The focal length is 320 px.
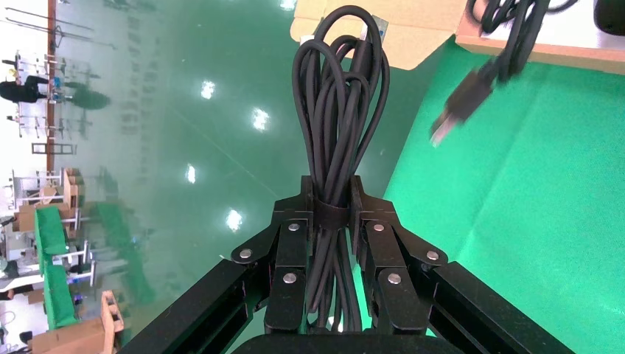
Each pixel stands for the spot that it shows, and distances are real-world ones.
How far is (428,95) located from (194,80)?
600 mm

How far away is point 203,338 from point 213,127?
68.7cm

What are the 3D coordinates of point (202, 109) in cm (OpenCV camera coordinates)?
(-26.2, -16.8, 75.5)

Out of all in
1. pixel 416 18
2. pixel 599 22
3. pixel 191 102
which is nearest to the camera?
pixel 599 22

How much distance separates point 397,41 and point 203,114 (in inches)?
21.00

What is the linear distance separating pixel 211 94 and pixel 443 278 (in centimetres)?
71.2

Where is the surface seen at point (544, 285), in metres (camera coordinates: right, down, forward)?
(0.224, 0.101, 0.308)

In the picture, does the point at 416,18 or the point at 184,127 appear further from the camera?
the point at 184,127

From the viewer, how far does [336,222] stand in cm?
15.0

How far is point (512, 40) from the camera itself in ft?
0.97

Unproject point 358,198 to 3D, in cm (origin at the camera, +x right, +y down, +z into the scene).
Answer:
(2.0, 0.8, 14.3)

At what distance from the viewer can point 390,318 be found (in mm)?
82

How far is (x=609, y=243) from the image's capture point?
0.28m

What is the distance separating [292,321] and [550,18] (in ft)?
1.14

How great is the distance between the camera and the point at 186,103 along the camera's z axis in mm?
816

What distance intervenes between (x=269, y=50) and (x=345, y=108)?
0.48 m

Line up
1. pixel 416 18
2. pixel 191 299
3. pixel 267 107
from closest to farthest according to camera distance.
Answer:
pixel 191 299, pixel 416 18, pixel 267 107

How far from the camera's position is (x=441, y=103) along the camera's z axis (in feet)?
1.19

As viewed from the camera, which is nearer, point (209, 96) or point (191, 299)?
point (191, 299)

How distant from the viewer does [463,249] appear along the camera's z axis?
1.178 ft

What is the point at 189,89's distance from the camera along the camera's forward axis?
2.609ft

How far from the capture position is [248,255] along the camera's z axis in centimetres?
10.8
